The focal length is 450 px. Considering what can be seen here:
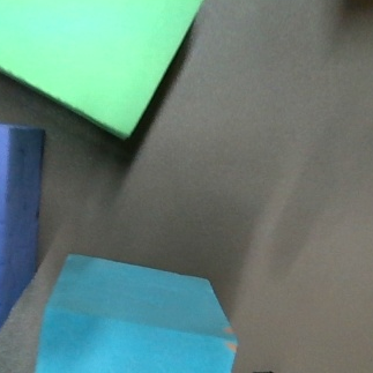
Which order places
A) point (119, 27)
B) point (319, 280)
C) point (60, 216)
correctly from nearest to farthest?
1. point (119, 27)
2. point (60, 216)
3. point (319, 280)

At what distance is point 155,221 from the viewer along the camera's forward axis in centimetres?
18.9

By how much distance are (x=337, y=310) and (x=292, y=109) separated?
0.09m

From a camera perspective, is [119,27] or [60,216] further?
[60,216]

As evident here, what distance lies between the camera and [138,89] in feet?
0.40

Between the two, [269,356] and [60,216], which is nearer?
[60,216]

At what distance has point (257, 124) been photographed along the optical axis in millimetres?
189

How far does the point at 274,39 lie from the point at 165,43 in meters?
0.08

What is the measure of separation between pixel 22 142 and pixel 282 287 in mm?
128

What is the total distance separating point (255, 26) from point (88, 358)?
13.9 cm

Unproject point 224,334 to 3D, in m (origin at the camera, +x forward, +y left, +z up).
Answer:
(0.141, -0.012, -0.047)

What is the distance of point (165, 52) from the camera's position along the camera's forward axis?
0.12m

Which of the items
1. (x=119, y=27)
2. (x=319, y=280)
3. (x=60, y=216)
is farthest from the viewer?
(x=319, y=280)

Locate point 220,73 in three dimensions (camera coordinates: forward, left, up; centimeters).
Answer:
(18.4, -1.3, 4.5)

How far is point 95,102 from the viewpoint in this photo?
0.392 ft

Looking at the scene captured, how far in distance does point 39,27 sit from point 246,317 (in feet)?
0.48

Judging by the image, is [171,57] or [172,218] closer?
[171,57]

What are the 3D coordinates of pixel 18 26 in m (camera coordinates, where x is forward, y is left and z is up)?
(0.114, 0.043, 0.041)

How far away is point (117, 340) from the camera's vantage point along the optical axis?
13.2 centimetres

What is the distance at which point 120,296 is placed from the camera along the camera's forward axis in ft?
0.50

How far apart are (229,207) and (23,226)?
0.09 metres

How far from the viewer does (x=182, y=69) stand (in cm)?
18.2

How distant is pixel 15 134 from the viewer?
0.13 meters
